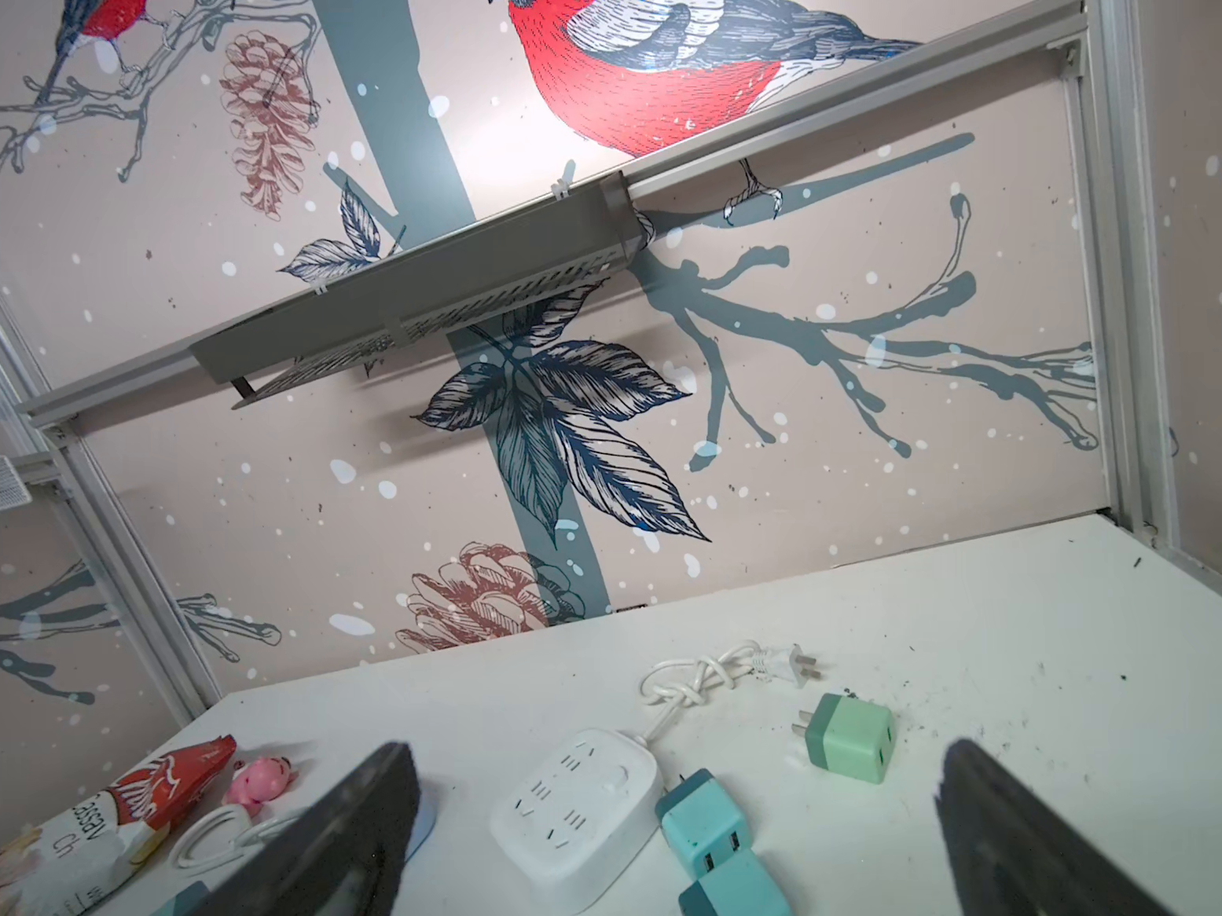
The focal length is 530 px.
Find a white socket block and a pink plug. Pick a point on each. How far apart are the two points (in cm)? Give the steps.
White socket block: at (573, 822), depth ~ 32.7 cm
Pink plug: at (264, 780), depth ~ 48.0 cm
Gap in the image plane ~ 31.7 cm
Depth gap = 48.0 - 32.7 = 15.3 cm
Distance = sqrt(gap in the image plane**2 + depth gap**2) = sqrt(31.7**2 + 15.3**2) = 35.2 cm
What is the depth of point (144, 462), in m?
0.70
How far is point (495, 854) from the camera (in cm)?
36.2
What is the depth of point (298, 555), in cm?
70.9
